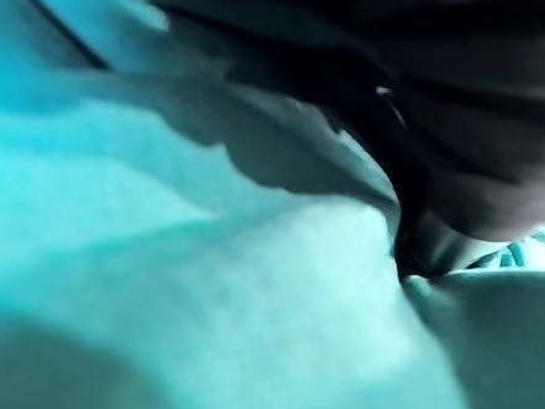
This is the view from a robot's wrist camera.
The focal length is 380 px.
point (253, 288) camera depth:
2.6 in
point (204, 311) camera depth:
2.4 in
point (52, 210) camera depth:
4.2 in
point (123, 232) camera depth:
2.7 in
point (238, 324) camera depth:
2.4 in
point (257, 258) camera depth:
2.8 in
